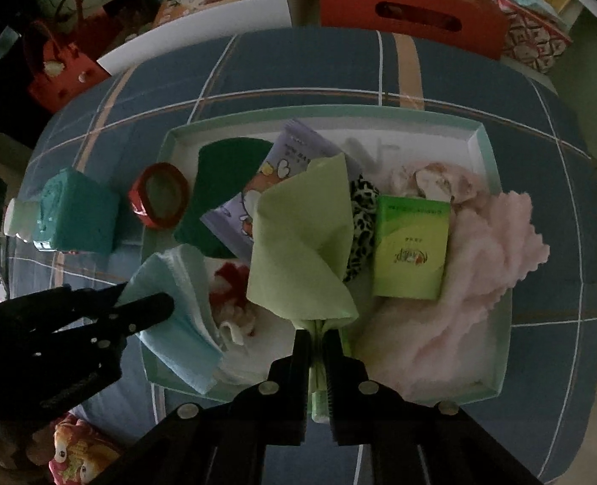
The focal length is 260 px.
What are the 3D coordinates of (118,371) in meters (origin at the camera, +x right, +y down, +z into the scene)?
(-0.094, 0.062, 0.097)

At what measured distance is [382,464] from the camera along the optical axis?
42mm

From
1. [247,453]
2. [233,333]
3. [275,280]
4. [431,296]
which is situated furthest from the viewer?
[233,333]

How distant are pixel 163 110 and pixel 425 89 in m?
0.31

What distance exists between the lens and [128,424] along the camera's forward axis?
7.62 inches

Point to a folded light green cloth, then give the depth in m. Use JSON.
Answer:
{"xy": [302, 241], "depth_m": 0.128}

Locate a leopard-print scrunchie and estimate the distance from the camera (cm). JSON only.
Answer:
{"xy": [361, 207], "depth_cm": 16.8}

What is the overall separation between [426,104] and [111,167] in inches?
14.73

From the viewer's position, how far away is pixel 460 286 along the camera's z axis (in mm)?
135

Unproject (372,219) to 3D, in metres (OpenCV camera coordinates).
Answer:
(0.048, -0.016, 0.165)

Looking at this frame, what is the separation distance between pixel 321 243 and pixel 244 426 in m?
0.09

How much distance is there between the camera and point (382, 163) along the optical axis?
0.680 feet

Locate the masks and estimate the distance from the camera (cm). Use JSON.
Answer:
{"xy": [179, 309], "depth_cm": 15.4}

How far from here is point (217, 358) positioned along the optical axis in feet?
0.51

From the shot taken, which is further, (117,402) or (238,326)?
(117,402)

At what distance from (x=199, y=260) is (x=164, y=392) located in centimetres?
15.2

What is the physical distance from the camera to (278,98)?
24.1 centimetres

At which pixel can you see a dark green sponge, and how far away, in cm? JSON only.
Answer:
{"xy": [222, 169], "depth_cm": 19.5}

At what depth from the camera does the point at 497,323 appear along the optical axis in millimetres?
155

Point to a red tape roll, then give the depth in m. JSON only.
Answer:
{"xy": [158, 194], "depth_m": 0.196}

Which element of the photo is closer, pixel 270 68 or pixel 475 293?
pixel 475 293

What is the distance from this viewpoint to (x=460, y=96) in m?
0.21

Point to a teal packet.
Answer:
(78, 211)
